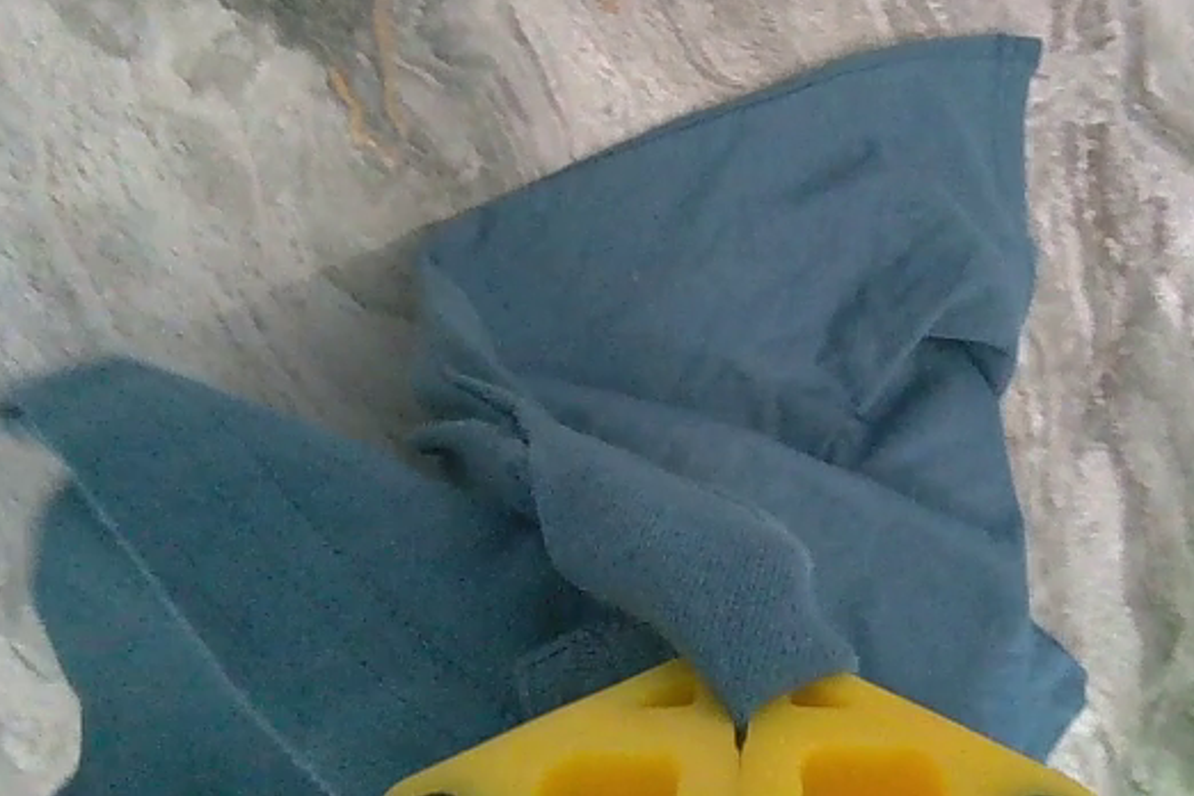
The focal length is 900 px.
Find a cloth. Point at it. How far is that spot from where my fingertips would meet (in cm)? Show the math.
Where the fingertips would meet: at (737, 705), depth ≈ 9.3 cm
Cloth: at (710, 376), depth ≈ 30.1 cm
Ahead = object depth − fingertip depth = 30.1 − 9.3 = 20.8 cm
Right of the fingertips ≈ -0.6 cm
Down from the fingertips ≈ -3.2 cm
Distance = √(ahead² + right² + down²) = √(20.8² + (-0.6)² + (-3.2)²) = 21.1 cm
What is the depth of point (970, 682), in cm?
36.8
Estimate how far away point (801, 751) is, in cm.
7.0
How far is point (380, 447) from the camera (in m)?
0.25
